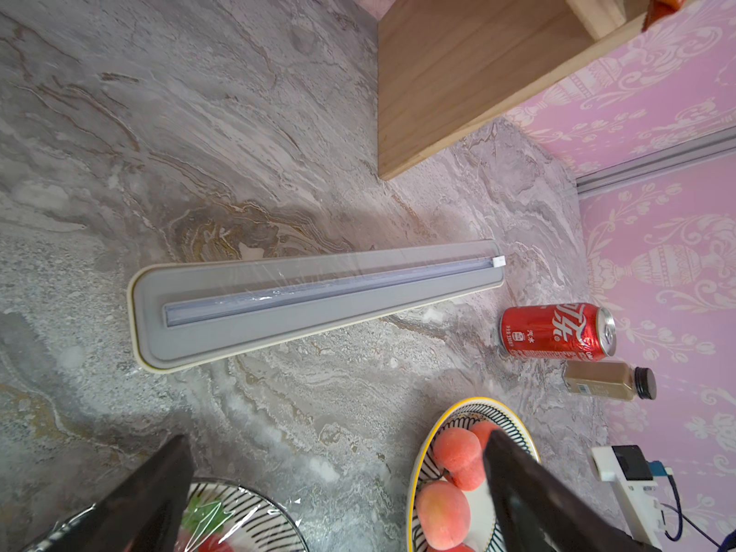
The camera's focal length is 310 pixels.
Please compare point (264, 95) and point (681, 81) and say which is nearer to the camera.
point (264, 95)
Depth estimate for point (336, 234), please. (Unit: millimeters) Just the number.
304
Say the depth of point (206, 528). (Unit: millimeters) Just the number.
177
